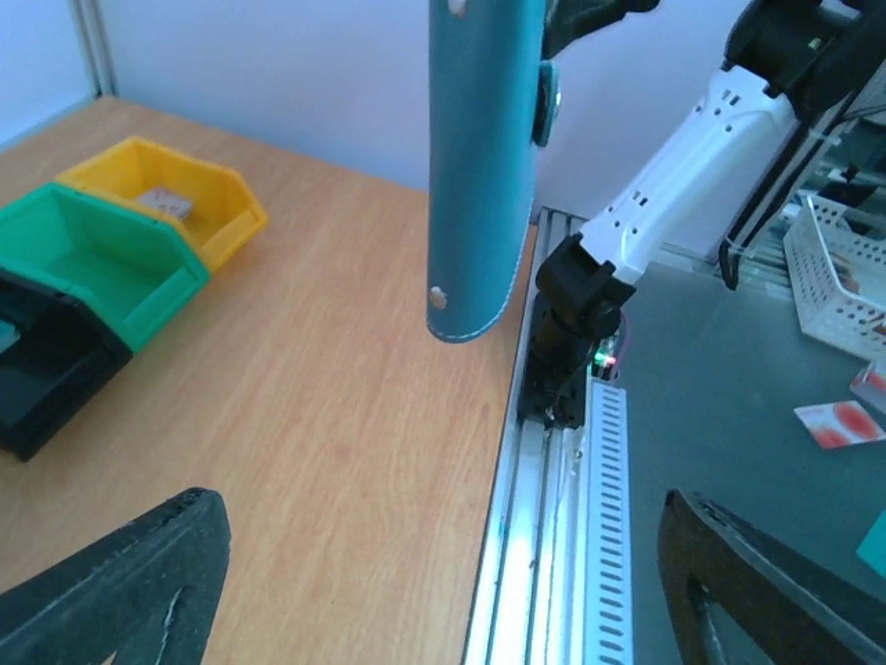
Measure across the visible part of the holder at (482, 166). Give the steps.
True size ≈ 2.7 cm
Opposite edges: (430, 171), (535, 171)
Apparent size = 535 - 430 = 105 px
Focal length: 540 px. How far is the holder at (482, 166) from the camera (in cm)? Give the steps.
Depth = focal length * true size / apparent size = 540 * 2.7 / 105 = 13.9 cm
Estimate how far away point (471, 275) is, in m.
0.149
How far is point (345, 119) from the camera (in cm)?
79.9
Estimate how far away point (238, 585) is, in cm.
40.0
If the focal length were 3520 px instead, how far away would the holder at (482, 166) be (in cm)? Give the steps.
Depth = focal length * true size / apparent size = 3520 * 2.7 / 105 = 90.5 cm
